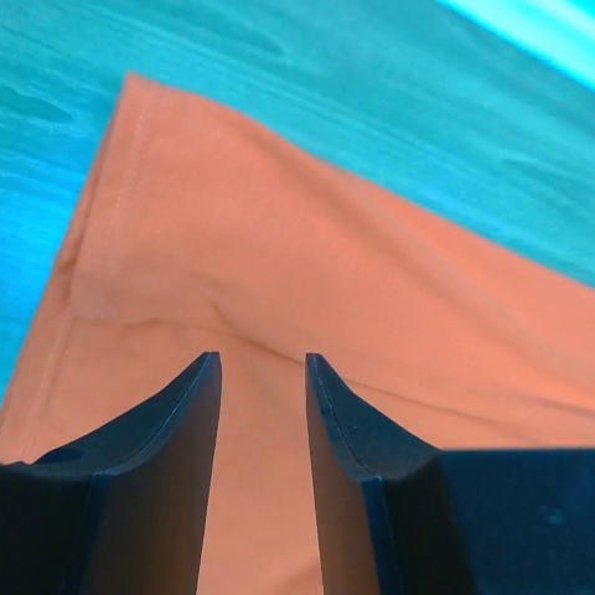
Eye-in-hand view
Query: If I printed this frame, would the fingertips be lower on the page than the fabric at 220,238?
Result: Yes.
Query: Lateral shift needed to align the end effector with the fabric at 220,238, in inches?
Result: Left by 1.0 inches.
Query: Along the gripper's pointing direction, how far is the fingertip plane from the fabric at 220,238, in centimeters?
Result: About 10.9 centimeters.
